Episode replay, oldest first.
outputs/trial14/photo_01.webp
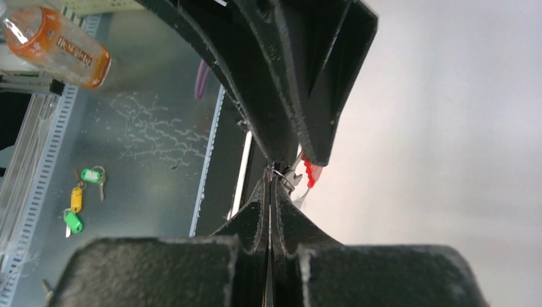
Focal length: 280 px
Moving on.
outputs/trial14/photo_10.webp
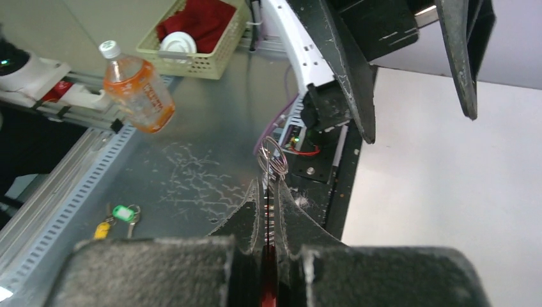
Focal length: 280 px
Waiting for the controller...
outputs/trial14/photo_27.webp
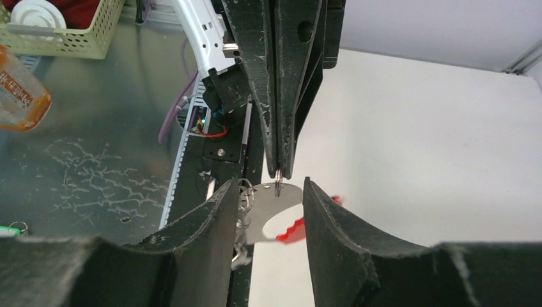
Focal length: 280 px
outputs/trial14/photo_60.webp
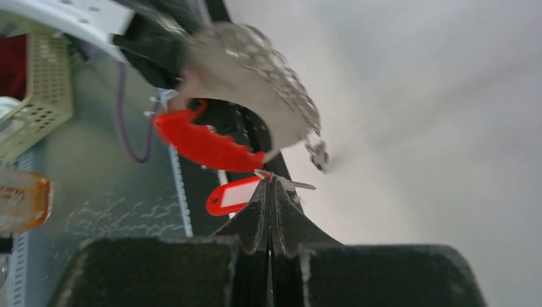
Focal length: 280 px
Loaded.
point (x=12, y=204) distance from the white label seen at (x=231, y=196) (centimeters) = 48
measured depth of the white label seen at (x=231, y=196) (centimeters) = 17
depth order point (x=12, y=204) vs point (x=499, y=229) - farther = point (x=12, y=204)
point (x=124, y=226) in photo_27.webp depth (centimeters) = 46
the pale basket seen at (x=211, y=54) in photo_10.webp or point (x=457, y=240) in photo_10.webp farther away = pale basket seen at (x=211, y=54) in photo_10.webp
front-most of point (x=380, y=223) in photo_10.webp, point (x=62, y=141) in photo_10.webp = point (x=380, y=223) in photo_10.webp
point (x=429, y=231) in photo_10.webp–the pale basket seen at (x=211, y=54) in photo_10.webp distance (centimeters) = 56
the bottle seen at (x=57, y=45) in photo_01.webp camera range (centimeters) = 47
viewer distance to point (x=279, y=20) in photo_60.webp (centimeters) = 44
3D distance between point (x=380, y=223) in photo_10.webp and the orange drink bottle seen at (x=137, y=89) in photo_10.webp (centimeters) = 51
